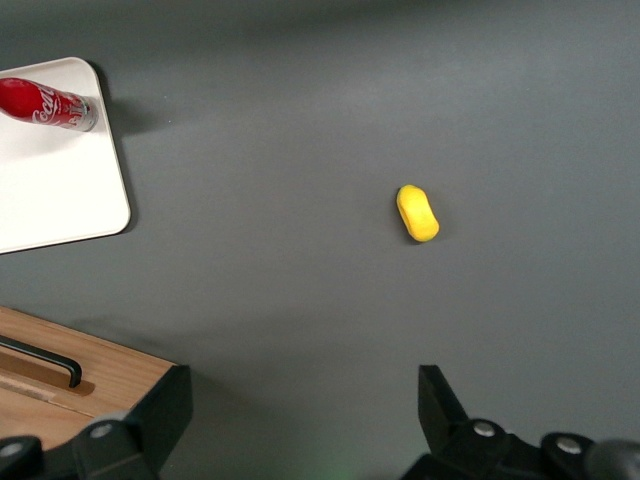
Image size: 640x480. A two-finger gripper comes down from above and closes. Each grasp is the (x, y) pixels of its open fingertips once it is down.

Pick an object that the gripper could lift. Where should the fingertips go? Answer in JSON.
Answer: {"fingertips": [[395, 221], [433, 204]]}

